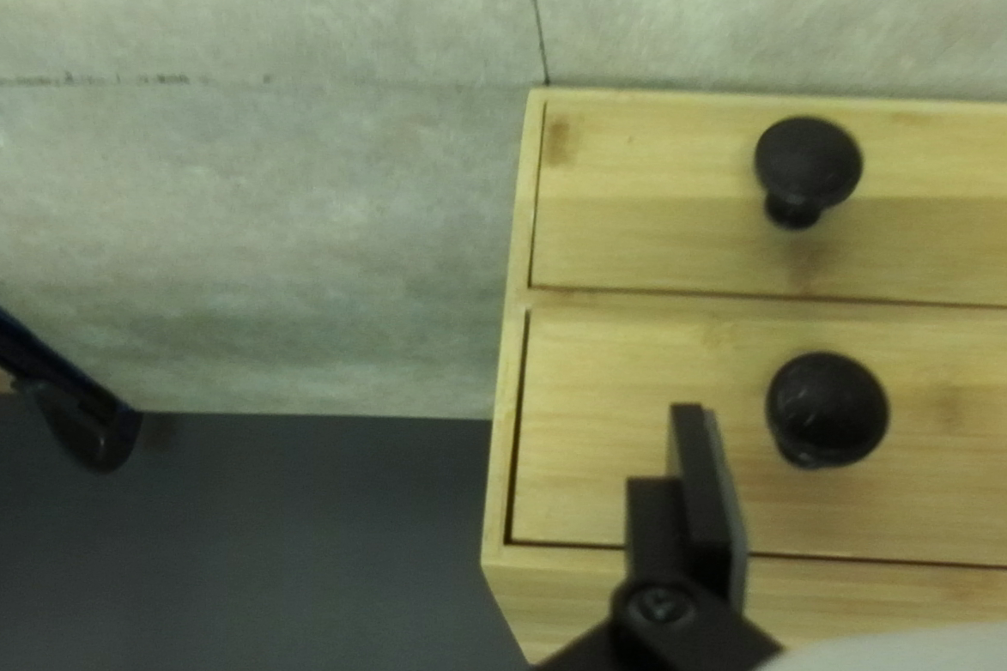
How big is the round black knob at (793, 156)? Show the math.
True size ≈ 3.0 cm
Edge pixels: (770, 127), (833, 205)
Size in pixels = √((833 - 770)² + (205 - 127)²) = 100 px
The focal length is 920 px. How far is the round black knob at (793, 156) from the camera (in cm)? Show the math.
Depth = focal length × true size / size in pixels = 920 × 3.0 / 100 = 27.6 cm
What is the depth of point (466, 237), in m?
0.391
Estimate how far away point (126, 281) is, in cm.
44.7
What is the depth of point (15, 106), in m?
0.329
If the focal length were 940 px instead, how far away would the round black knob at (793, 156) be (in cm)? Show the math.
Depth = focal length × true size / size in pixels = 940 × 3.0 / 100 = 28.2 cm
